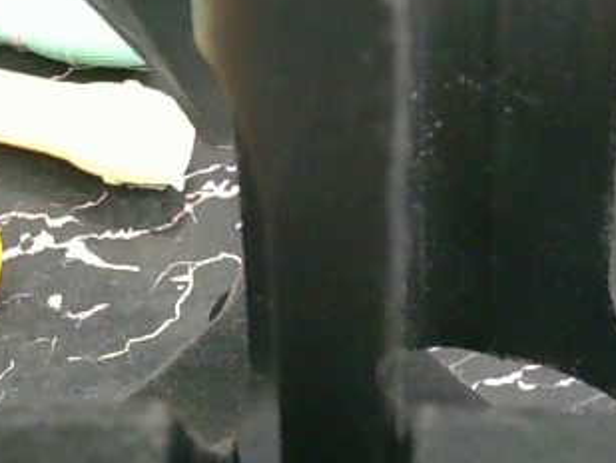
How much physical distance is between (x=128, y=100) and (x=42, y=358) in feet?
0.396

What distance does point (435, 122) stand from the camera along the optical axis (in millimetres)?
85

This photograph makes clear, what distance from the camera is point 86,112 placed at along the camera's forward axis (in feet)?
1.181

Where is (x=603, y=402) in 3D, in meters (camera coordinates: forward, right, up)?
(0.370, 0.138, -0.079)

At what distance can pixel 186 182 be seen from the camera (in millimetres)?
395

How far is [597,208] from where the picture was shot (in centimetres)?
8.6

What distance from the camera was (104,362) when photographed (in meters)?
0.347

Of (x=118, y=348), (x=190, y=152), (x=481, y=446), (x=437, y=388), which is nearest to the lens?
(x=481, y=446)

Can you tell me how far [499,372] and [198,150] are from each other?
0.185m

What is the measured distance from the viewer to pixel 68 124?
361 millimetres

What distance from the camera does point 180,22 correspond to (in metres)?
0.180

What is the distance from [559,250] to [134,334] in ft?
0.944

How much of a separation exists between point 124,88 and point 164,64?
0.622 feet

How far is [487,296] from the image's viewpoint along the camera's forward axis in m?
0.099

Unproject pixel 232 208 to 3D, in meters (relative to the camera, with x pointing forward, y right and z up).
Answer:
(0.392, -0.038, 0.012)

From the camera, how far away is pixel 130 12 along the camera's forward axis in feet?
0.600

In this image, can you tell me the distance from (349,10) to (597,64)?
0.149ft

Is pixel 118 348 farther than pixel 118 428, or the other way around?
pixel 118 348

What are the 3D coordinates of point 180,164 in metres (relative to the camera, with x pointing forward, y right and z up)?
(0.369, -0.060, 0.032)

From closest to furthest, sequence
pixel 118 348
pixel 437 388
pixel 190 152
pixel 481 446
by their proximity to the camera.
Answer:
pixel 481 446 → pixel 437 388 → pixel 118 348 → pixel 190 152

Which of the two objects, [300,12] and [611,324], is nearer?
[300,12]
